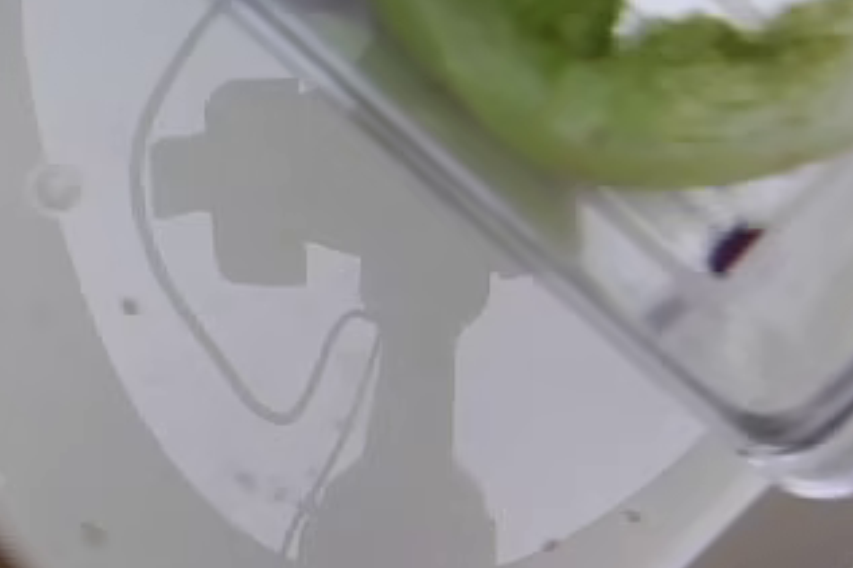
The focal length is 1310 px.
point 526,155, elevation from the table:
24 mm
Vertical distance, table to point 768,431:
49 mm
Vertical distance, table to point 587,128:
24 mm
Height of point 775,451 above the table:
52 mm
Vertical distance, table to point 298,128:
0 mm
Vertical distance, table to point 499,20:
23 mm
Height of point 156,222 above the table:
0 mm
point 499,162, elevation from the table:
19 mm
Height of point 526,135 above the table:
26 mm
